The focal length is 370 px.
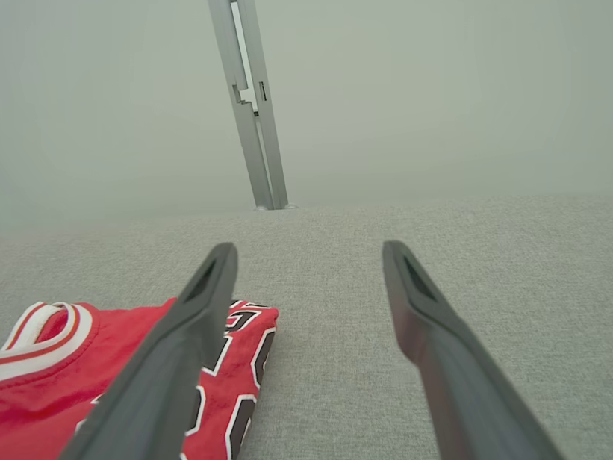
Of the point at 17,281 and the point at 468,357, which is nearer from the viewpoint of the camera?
the point at 468,357

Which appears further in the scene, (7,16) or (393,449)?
(7,16)

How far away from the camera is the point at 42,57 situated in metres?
0.716

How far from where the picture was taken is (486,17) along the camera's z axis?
60.3cm

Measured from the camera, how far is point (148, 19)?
0.662 meters

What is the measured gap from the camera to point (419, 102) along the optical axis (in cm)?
68.0

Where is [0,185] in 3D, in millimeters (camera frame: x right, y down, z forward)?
(-773, -112, 888)

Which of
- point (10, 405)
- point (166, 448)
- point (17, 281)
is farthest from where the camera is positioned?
point (17, 281)

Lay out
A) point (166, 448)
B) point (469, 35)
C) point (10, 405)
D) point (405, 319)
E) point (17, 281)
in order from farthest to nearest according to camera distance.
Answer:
point (469, 35) > point (17, 281) > point (10, 405) > point (405, 319) > point (166, 448)

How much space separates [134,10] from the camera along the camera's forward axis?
0.656 meters

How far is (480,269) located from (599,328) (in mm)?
93

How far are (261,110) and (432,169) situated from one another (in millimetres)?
360

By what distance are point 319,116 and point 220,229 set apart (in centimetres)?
36.1

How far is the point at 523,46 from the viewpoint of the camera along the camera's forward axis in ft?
2.024

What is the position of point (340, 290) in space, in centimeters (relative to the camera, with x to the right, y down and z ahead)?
(3.0, 5.3, 32.2)

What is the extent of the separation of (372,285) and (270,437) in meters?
0.150

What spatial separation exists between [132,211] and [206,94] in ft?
1.156

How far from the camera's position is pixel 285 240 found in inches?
16.31

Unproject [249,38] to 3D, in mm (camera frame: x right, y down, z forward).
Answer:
(-105, -350, 661)

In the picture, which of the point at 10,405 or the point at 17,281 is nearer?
the point at 10,405

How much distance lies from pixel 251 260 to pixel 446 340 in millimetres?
317

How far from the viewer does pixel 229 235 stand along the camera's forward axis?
44.2 centimetres

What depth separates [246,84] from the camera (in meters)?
0.706
